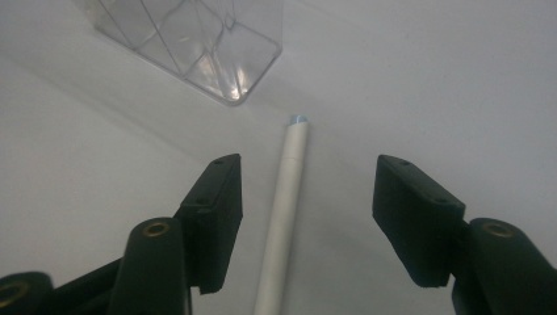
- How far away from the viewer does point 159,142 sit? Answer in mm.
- 173 mm.
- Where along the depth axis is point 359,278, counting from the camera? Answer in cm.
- 14.8 cm.
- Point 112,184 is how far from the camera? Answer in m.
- 0.163 m.
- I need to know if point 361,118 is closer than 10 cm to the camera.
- No.
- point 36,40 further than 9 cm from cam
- Yes.
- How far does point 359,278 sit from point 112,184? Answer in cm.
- 14.6 cm.
